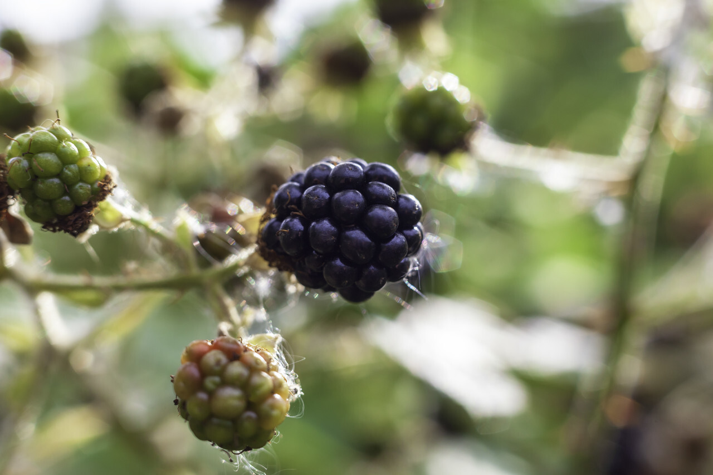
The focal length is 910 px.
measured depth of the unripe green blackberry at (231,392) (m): 0.105
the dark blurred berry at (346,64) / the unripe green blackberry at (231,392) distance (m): 0.092
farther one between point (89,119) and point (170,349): point (89,119)
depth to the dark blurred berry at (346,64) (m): 0.179
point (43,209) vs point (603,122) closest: point (43,209)
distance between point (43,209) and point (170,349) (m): 0.079
